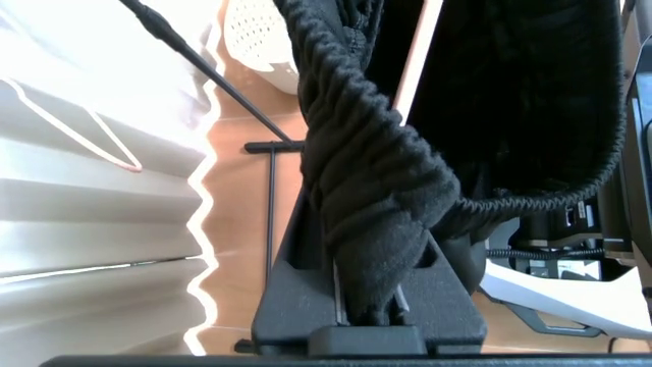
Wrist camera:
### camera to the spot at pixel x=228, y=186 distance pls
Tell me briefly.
The depth of the spot at pixel x=228, y=186 is 4.3 feet.

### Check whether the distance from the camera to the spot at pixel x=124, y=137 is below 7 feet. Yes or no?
yes

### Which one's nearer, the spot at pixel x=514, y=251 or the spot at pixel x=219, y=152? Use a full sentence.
Of the two, the spot at pixel x=514, y=251 and the spot at pixel x=219, y=152, the one nearest the camera is the spot at pixel x=514, y=251.

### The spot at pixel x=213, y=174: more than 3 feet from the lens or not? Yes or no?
yes

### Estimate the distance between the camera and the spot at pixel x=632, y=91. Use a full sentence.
The range from the camera to the spot at pixel x=632, y=91 is 1.1 feet.

